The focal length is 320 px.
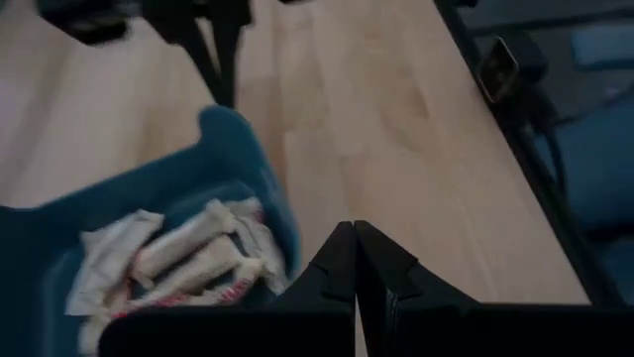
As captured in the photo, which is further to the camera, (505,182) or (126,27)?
(505,182)

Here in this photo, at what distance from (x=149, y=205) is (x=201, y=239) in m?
0.057

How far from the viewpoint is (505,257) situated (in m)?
0.233

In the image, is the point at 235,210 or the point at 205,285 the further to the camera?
the point at 235,210

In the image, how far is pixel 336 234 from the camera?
0.094 m

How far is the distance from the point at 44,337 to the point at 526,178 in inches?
14.97

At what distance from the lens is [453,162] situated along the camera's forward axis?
0.277 m

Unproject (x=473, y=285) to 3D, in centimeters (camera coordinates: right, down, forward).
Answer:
(10.9, 7.3, 22.5)

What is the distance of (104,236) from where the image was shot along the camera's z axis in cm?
23.6

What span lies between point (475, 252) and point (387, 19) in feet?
0.949

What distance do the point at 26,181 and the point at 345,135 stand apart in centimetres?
30.4

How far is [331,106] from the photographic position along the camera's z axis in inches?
12.56

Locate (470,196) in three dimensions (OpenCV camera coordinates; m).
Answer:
(0.122, 0.013, 0.259)

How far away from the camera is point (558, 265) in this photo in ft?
0.747

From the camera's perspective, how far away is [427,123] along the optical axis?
11.81 inches

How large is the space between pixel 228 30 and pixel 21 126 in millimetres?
288

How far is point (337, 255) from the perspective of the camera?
0.078 metres

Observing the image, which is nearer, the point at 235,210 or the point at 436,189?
the point at 235,210

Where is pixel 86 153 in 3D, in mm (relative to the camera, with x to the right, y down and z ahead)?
(-228, -28, 312)

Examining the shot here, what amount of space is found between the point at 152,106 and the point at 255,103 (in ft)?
0.366

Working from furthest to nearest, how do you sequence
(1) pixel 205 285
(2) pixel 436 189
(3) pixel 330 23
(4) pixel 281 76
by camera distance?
(3) pixel 330 23 → (4) pixel 281 76 → (2) pixel 436 189 → (1) pixel 205 285

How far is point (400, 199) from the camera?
263mm

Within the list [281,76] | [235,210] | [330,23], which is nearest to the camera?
[235,210]
